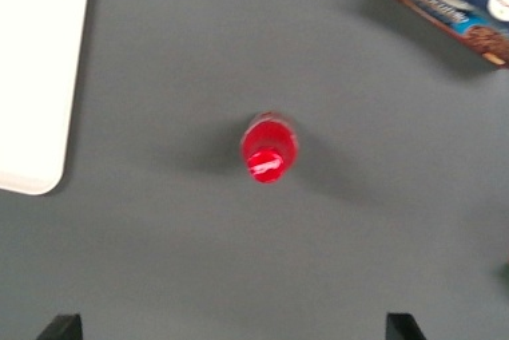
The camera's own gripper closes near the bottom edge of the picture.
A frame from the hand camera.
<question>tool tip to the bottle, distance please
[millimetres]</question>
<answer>That's about 276 mm.</answer>
